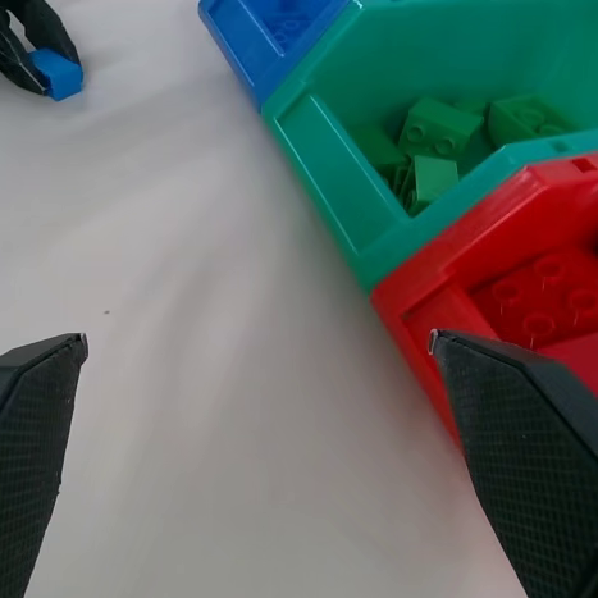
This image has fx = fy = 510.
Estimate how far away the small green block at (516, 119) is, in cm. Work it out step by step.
Physical size ≈ 3.6 cm
Endpoints: (488, 125), (558, 112)
Apparent size = sqrt((558 - 488)^2 + (125 - 112)^2) = 71 px
Distance = focal length * physical size / apparent size = 510 * 3.6 / 71 = 25.9 cm
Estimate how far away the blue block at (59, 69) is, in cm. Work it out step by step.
Physical size ≈ 2.8 cm
Endpoints: (49, 49), (71, 93)
Apparent size = sqrt((71 - 49)^2 + (93 - 49)^2) = 49 px
Distance = focal length * physical size / apparent size = 510 * 2.8 / 49 = 29.1 cm
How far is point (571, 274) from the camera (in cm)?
17.2
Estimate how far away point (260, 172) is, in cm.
26.7
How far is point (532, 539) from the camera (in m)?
0.070
